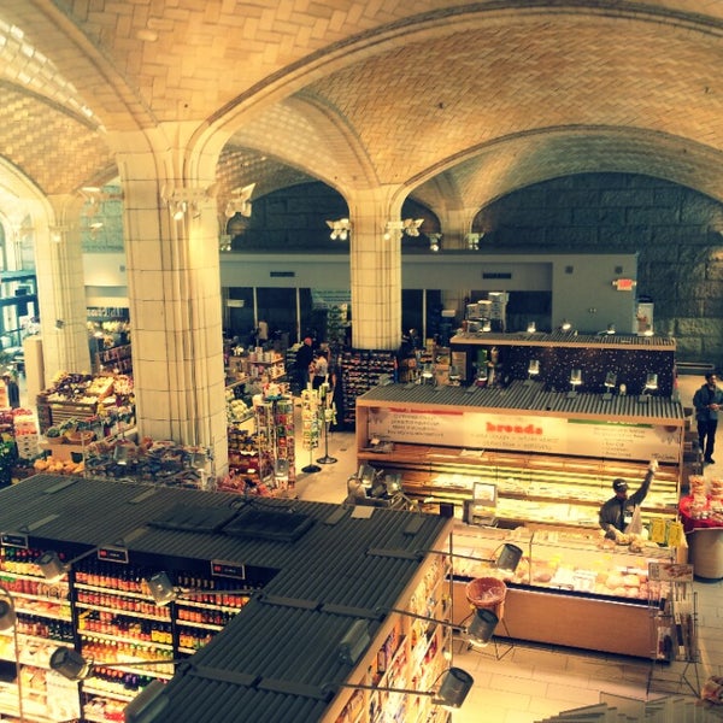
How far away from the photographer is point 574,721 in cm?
492

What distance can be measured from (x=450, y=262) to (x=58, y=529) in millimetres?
14432

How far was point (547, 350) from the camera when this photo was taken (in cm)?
1212

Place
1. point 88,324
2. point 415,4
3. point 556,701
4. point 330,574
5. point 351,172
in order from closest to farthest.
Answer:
point 330,574 < point 556,701 < point 415,4 < point 351,172 < point 88,324

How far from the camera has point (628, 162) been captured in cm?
2148

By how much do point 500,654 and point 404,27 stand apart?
644 cm

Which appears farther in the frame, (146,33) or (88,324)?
(88,324)

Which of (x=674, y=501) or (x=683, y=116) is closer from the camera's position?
(x=674, y=501)

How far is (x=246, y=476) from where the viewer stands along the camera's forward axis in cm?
1157

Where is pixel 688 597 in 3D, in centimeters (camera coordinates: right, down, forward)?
(333, 240, 870)

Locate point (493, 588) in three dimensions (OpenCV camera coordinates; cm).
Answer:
(118, 203, 764)

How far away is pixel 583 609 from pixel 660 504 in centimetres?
236

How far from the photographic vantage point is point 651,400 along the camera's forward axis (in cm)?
1044

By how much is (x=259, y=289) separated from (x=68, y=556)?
18.7 m

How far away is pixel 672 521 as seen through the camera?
898 cm

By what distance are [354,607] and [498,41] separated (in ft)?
29.7

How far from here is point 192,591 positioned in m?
5.73

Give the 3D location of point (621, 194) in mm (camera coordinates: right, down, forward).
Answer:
(7040, -4524, 23125)

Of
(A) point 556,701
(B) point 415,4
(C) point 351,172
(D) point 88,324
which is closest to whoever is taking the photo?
(A) point 556,701

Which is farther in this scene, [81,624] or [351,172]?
[351,172]

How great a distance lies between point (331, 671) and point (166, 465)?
5812 mm

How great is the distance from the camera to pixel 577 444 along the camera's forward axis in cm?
1000

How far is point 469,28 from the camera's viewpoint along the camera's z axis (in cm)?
921
